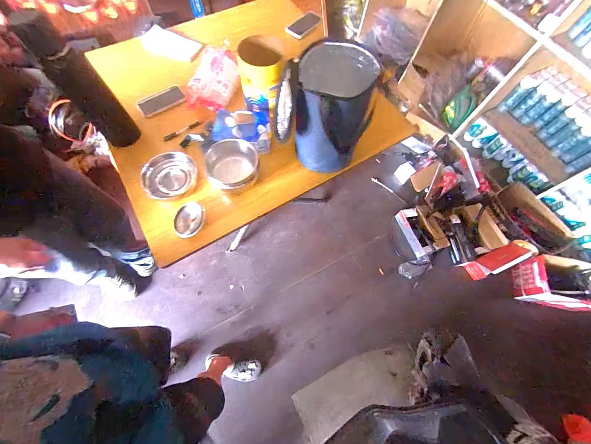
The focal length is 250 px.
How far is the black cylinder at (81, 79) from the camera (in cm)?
61.5
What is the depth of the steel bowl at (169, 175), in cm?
70.7
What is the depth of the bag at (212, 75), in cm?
83.3
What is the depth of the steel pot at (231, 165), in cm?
69.3
